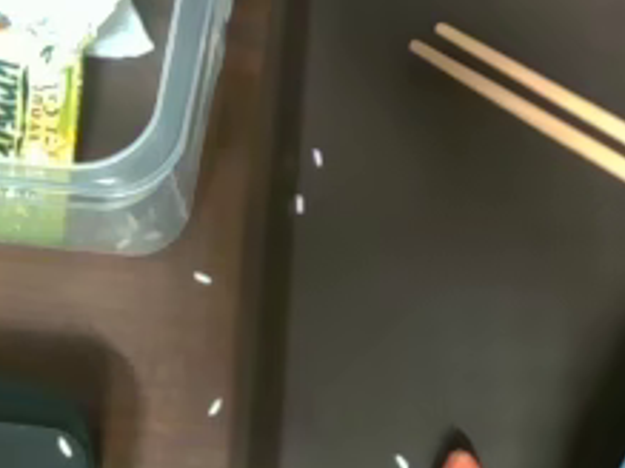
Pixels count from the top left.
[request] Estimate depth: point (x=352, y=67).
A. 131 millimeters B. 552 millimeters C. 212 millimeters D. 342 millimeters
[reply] D. 342 millimeters
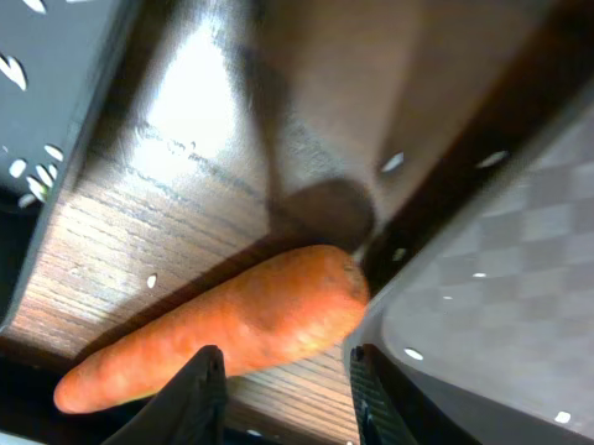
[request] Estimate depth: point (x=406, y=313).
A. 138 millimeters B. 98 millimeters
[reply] A. 138 millimeters
